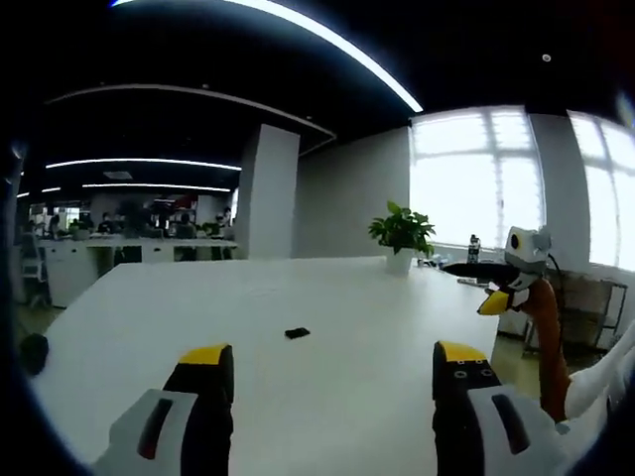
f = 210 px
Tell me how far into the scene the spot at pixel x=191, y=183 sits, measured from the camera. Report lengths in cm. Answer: 457.2 cm
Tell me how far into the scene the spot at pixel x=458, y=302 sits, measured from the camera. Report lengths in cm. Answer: 53.8 cm
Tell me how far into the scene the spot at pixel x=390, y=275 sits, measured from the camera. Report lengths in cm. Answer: 95.0 cm
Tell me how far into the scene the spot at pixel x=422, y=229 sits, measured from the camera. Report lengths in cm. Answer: 100.9 cm
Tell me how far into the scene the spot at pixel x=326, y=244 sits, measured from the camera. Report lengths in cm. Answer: 356.7 cm
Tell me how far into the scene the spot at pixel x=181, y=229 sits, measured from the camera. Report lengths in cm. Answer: 366.6 cm
